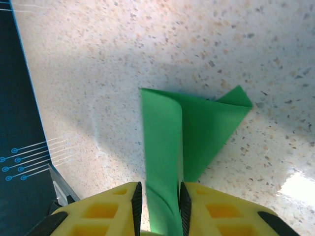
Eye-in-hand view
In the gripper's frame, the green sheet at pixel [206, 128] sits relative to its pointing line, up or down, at 0.6 cm up.
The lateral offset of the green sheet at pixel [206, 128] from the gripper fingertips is 3.3 cm to the right.
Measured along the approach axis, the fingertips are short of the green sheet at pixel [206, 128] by 5.3 cm.
